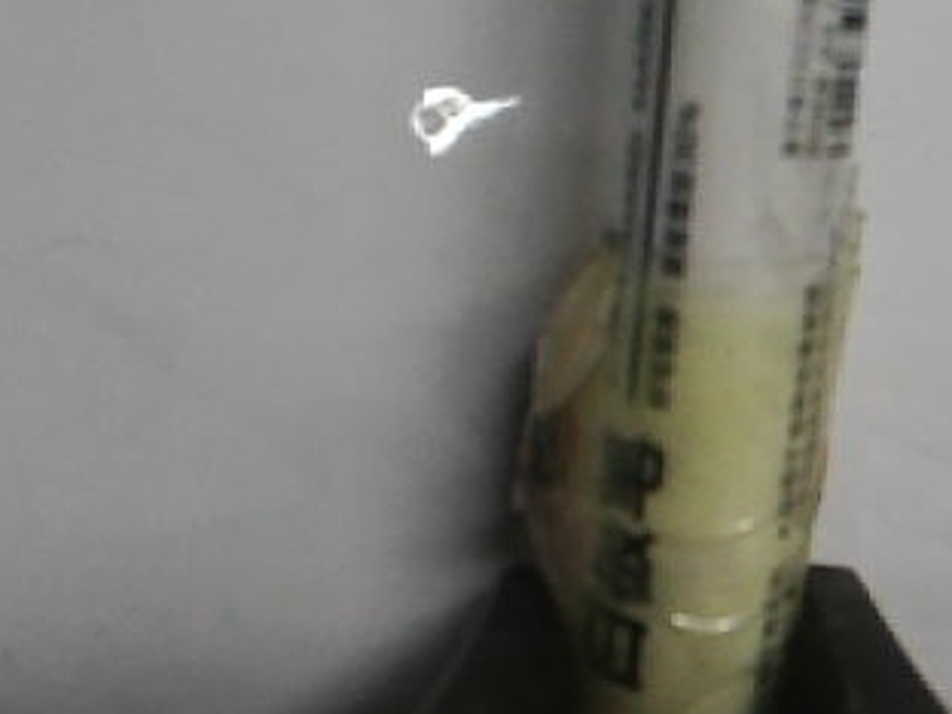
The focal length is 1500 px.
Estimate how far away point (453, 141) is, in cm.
12.3
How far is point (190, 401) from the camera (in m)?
0.122
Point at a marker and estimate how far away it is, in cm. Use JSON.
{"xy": [669, 483], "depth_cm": 9.8}
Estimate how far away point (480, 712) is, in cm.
8.9
